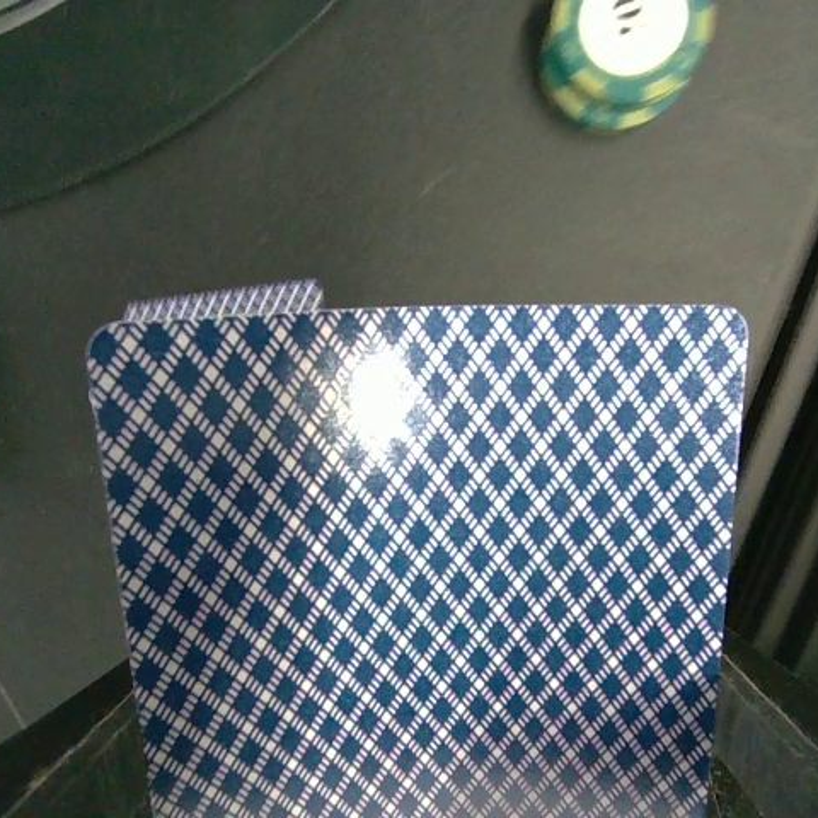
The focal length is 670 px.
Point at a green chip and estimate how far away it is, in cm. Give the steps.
Position in the image: (626, 51)
Edges: (553, 53), (702, 53)
Span in the image = 702 − 553 = 149 px
Real span ≈ 3.9 cm
Depth = focal length × real span / span in the image = 670 × 3.9 / 149 = 17.5 cm
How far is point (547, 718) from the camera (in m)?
0.070
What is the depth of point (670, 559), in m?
0.067
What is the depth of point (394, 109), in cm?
19.1
